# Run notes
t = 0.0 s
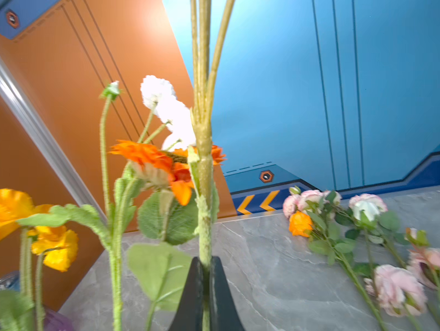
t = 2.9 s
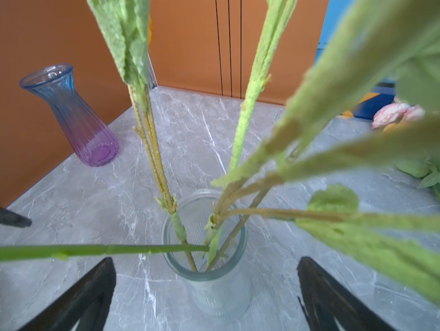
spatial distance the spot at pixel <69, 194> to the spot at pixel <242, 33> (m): 0.611
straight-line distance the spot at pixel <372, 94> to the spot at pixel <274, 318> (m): 0.533
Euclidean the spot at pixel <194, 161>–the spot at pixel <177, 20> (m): 0.445
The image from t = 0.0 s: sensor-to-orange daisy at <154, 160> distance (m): 0.123
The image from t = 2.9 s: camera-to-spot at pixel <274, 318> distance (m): 0.268
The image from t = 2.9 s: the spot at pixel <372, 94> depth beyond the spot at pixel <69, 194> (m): 0.068
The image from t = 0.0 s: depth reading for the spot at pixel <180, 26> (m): 0.459
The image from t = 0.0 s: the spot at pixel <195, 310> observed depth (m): 0.063
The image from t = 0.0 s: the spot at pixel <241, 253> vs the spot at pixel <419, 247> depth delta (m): 0.162
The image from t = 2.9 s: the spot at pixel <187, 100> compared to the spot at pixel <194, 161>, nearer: spot at pixel <194, 161>
